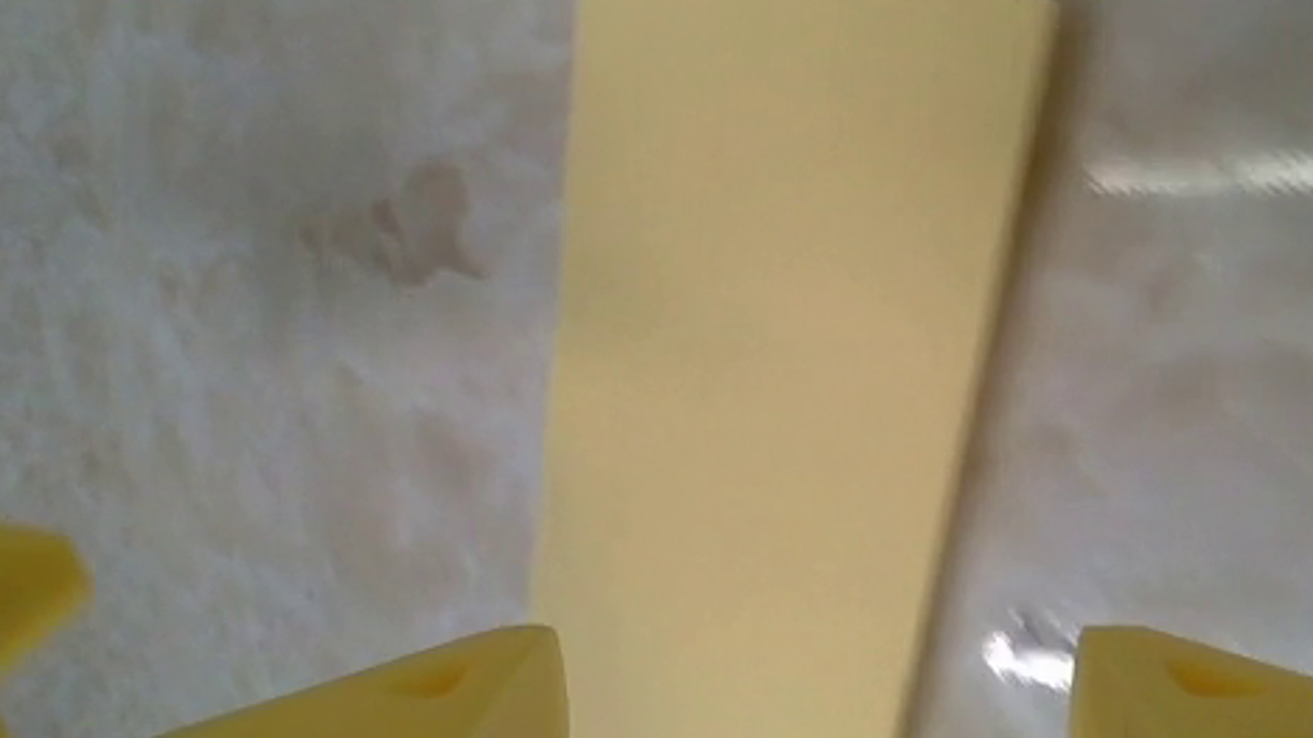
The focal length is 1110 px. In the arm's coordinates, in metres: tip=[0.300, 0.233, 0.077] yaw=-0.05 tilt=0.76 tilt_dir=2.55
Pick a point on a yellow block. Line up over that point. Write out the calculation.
Yellow block: at (803, 122)
Going straight down, the gripper lands at: (1139, 495)
Error right in the picture ≈ -0.055 m
Error up in the picture ≈ 0.050 m
Picture right, in the arm's axes = (cos(yaw), sin(yaw)) = (cos(-0.05), sin(-0.05)) = (0.999, -0.050)
Picture up, in the arm's axes = (-sin(yaw), cos(yaw)) = (0.050, 0.999)
Move = error right * picture right + error up * picture up = -0.055 * (0.999, -0.050) + 0.050 * (0.050, 0.999) = (-0.052, 0.053) m
Goal = tip + move = (0.300, 0.233) + (-0.052, 0.053) = (0.248, 0.286) m
Length of the move = sqrt((-0.052)^2 + 0.053^2) = 0.074 m
Already lined up (within 0.02 m)? 0.074 >= 0.02, so no
